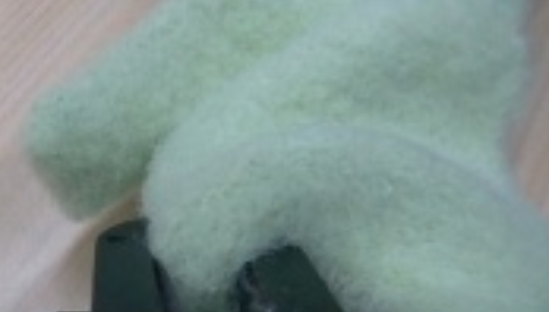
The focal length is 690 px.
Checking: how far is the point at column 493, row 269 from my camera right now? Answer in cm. 8.6 cm
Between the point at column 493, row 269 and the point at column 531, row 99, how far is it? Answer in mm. 87 mm
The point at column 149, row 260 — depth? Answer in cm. 8.6 cm
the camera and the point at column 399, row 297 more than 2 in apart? yes
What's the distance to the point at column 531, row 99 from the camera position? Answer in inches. 6.5 in
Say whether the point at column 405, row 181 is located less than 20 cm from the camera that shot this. yes
